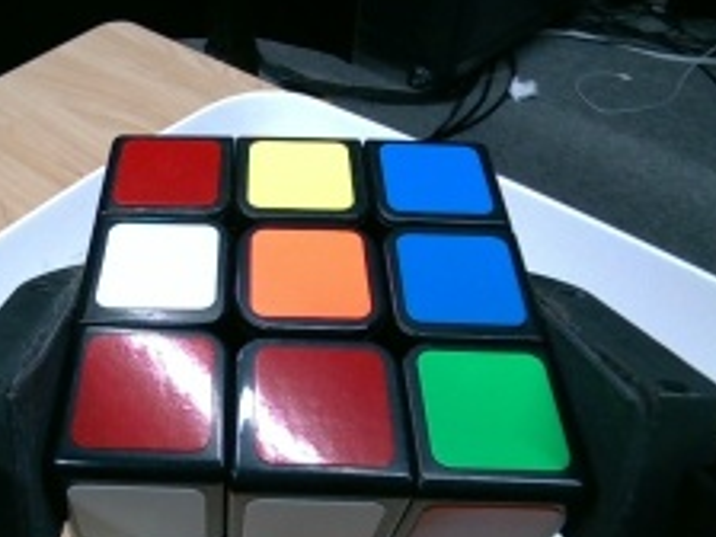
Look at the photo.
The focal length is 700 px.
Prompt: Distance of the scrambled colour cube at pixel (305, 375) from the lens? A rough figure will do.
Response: About 8 cm.

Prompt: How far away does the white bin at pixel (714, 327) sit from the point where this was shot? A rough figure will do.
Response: Roughly 24 cm from the viewpoint.

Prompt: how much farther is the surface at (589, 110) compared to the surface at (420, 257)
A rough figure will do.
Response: My estimate is 158 cm.

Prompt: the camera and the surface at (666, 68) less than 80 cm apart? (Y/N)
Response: N.

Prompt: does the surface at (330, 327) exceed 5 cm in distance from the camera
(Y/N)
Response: Y.

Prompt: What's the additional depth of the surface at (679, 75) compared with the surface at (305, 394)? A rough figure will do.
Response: 171 cm more distance.

